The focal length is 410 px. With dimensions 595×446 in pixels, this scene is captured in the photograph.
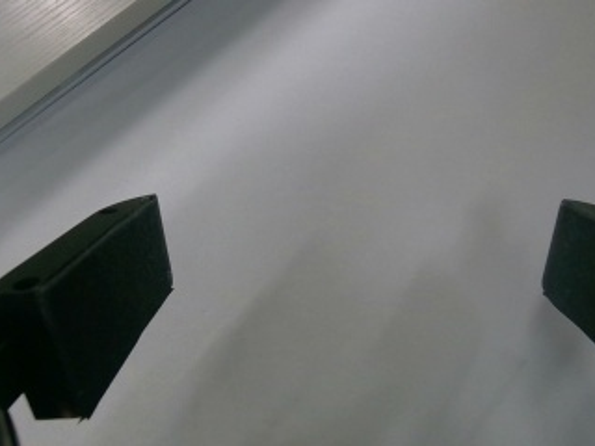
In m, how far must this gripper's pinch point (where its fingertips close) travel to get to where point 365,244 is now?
0.02

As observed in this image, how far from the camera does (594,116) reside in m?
0.13

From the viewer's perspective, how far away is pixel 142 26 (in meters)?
0.19

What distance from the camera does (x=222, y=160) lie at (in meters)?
0.16

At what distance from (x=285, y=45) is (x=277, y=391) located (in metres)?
0.14

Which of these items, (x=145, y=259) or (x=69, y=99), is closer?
(x=145, y=259)

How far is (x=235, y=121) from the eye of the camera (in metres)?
0.16

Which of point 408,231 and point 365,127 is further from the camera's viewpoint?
point 365,127

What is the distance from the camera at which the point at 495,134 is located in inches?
5.43

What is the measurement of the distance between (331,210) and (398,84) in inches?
2.37

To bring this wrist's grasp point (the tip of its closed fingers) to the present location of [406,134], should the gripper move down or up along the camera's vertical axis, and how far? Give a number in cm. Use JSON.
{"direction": "up", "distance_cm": 3.4}

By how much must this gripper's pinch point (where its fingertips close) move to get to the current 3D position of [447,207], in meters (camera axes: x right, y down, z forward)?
(0.031, -0.007, 0.020)

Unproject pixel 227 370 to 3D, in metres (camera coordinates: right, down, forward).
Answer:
(-0.020, 0.044, 0.122)

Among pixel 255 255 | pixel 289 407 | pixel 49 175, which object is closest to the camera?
pixel 289 407

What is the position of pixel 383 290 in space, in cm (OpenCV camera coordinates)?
(2.7, 2.1, 12.3)

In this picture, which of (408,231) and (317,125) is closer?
(408,231)

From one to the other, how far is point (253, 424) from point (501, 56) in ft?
0.52

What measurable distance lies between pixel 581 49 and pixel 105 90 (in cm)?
19.8

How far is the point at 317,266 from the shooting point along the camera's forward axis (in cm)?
13.0

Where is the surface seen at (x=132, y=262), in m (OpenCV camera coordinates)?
(-0.032, 0.008, 0.081)

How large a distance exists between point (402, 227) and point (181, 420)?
8.8 cm

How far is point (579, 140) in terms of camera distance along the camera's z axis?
0.430 ft

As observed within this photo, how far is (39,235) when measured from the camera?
6.19 inches

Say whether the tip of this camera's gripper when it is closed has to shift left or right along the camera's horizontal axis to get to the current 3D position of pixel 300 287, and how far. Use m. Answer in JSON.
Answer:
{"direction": "left", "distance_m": 0.018}

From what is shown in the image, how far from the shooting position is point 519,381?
0.10 meters

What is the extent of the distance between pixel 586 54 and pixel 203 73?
0.506ft

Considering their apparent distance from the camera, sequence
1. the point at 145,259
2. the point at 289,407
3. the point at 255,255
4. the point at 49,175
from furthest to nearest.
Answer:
the point at 49,175 → the point at 255,255 → the point at 289,407 → the point at 145,259
